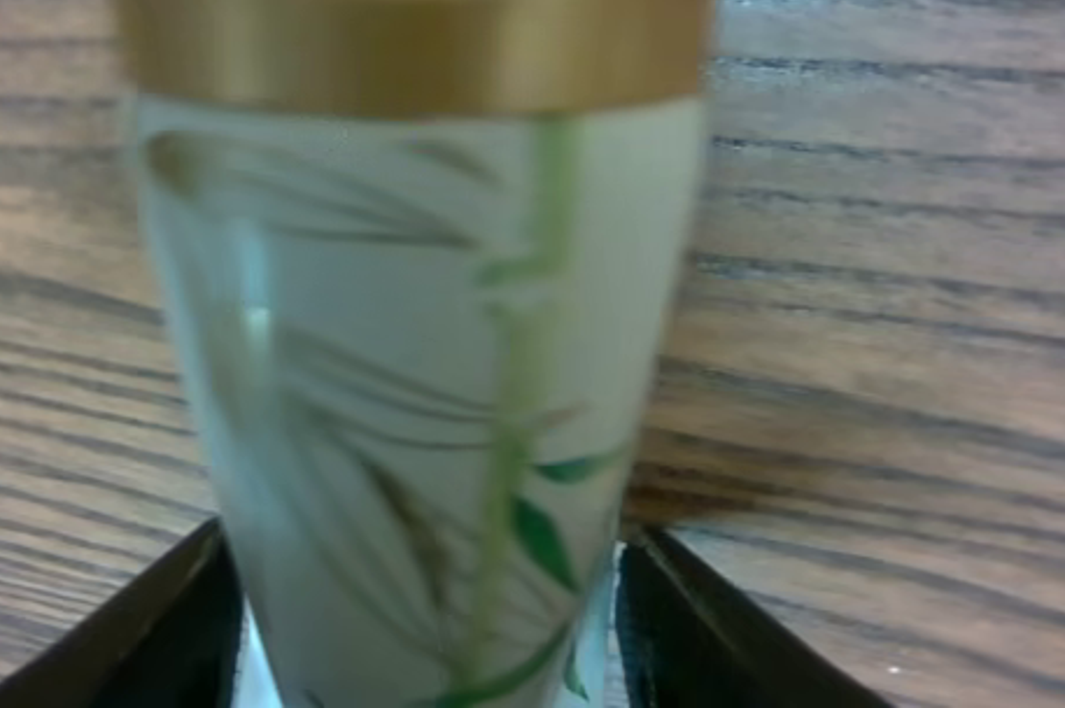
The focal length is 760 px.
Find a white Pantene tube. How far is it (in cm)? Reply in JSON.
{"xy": [413, 40], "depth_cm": 7.5}
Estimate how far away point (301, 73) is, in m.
0.078
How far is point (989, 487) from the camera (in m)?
0.095
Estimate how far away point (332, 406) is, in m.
0.075
